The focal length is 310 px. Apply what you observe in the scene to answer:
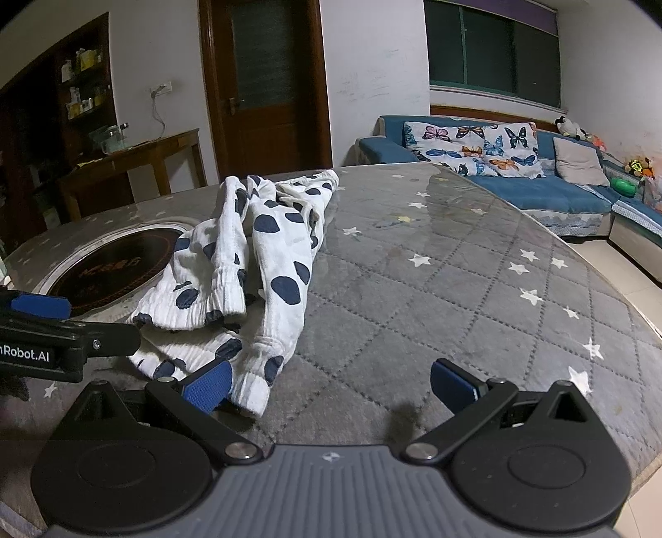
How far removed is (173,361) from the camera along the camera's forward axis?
0.587 ft

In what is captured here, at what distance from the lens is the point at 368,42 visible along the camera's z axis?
5.418 feet

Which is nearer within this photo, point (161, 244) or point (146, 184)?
point (161, 244)

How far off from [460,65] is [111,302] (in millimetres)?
3353

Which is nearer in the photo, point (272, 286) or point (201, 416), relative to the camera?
point (201, 416)

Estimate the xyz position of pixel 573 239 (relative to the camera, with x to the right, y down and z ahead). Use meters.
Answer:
(1.728, -0.334, 1.653)

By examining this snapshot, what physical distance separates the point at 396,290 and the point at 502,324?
0.293 feet

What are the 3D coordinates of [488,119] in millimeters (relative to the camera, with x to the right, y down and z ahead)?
(1463, -1543, 2253)

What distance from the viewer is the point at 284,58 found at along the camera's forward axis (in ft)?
6.180

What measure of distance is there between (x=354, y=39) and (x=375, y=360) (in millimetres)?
2310

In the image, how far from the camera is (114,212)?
575 millimetres

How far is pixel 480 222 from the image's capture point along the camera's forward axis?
0.349 metres

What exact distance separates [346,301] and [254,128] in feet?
7.799

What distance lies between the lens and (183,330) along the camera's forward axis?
0.603ft

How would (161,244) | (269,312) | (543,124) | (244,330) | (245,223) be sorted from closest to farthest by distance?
(269,312) → (244,330) → (245,223) → (161,244) → (543,124)

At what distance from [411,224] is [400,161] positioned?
45.27 inches

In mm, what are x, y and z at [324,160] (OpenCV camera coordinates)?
(-47, -935, 2138)

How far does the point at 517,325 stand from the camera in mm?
194

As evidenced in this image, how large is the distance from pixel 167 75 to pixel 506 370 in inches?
100.76

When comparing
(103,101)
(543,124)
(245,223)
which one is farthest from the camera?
(543,124)

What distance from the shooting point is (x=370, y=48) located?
168.1cm

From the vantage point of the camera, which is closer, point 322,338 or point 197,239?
point 322,338

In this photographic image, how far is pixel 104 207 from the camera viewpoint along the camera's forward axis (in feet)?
6.913
